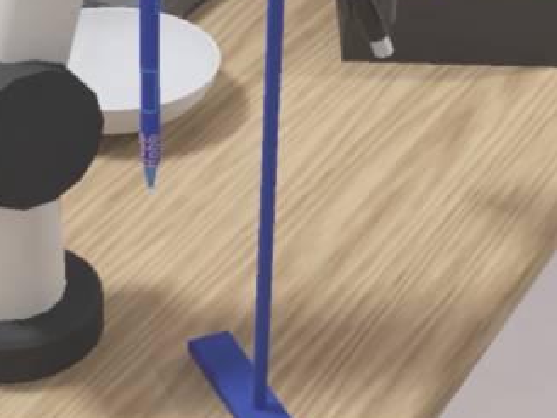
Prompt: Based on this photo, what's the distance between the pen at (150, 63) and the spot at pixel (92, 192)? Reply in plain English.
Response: Close to 40 cm.

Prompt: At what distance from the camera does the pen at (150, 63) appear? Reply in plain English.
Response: 81 cm or so.

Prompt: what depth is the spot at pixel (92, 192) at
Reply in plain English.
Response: I'd estimate 119 cm.

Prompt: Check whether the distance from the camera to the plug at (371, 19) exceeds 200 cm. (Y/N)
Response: N

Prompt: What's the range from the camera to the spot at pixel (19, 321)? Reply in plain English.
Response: It's about 100 cm away.

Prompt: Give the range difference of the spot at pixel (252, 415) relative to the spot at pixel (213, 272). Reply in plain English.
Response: Depth difference is -15 cm.

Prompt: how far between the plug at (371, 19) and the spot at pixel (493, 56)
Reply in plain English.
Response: ~32 cm

